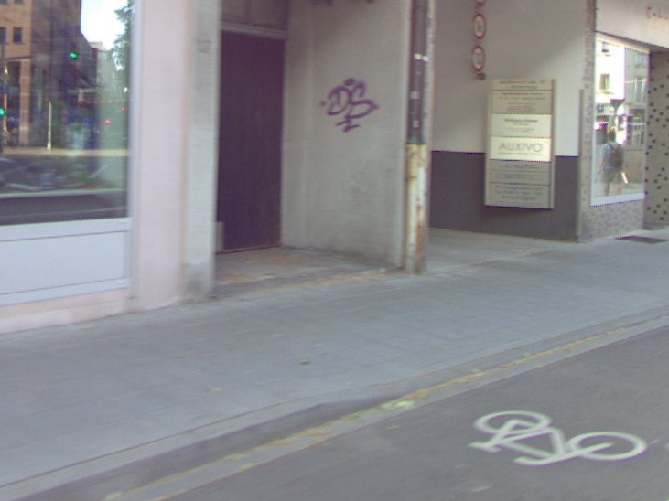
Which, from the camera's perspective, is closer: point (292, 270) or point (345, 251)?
point (292, 270)

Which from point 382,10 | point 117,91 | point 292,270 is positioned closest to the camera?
point 117,91

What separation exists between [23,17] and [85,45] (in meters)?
0.76

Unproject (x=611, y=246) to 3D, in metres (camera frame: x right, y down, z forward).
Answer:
(3.57, -0.11, 13.45)

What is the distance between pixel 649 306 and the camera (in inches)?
373

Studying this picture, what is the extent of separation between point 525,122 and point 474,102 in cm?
94

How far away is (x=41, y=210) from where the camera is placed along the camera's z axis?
6.07 meters

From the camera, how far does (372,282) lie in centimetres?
884

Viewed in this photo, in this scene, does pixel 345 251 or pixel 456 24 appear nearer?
pixel 345 251

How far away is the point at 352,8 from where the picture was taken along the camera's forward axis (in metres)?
10.0

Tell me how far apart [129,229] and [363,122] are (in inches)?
158

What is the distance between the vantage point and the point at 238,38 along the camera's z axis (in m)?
9.62

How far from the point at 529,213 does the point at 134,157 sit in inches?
348

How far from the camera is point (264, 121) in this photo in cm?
1014

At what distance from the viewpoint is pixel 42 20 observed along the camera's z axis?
725 cm

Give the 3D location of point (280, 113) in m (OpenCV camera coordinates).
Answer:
(-0.60, -1.48, 10.35)

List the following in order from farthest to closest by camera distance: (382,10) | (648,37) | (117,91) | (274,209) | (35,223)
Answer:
(648,37)
(274,209)
(382,10)
(117,91)
(35,223)

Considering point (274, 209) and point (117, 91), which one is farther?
point (274, 209)

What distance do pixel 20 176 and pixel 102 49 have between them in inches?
62.9

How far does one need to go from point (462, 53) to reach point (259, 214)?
5901mm

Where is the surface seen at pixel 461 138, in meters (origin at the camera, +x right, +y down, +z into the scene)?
(1.91, -1.70, 14.89)

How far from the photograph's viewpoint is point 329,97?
10276 mm

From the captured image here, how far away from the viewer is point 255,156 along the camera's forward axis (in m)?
10.1
